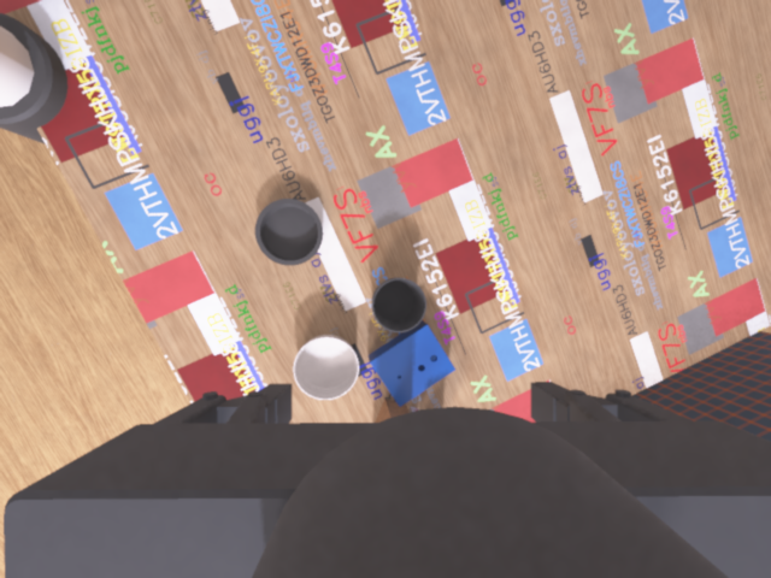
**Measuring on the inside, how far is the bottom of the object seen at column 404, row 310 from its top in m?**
0.036

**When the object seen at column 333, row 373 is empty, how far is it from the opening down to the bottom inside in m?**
0.023

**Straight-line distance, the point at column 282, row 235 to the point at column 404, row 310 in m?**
0.147

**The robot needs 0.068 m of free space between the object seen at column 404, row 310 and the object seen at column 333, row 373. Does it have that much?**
no

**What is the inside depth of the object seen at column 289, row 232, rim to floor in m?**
0.014

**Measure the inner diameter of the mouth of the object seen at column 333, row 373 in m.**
0.062

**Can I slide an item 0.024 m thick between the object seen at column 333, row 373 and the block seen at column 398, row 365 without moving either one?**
no

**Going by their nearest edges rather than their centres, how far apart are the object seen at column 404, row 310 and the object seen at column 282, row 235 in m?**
0.068

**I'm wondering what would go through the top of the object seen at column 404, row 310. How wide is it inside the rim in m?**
0.050

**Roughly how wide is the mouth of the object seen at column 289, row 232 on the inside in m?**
0.055

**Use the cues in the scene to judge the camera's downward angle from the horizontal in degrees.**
80

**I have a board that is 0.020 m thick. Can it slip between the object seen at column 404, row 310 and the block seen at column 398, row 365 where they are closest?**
no

